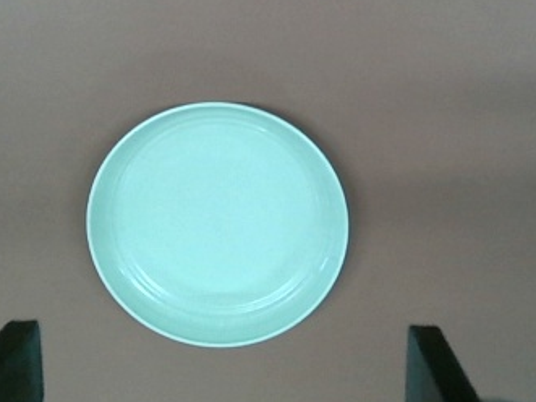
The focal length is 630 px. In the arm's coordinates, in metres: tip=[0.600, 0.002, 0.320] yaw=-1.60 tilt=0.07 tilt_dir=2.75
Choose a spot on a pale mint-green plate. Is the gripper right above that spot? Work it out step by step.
Pale mint-green plate: pixel (219, 206)
Going straight down, the gripper lands at: (262, 118)
Offset right in the image ~ -0.036 m
Offset up in the image ~ -0.074 m
Image right, in the arm's axes = (cos(yaw), sin(yaw)) = (cos(-1.60), sin(-1.60)) = (-0.029, -1.000)
Image up, in the arm's axes = (-sin(yaw), cos(yaw)) = (1.000, -0.029)
Move = offset right * image right + offset up * image up = -0.036 * (-0.029, -1.000) + (-0.074) * (1.000, -0.029) = (-0.073, 0.038) m
Goal = tip + move = (0.600, 0.002) + (-0.073, 0.038) = (0.527, 0.040) m
Distance to move = sqrt((-0.073)**2 + 0.038**2) = 0.082 m
Lined up (within 0.02 m)? 0.082 >= 0.02, so no
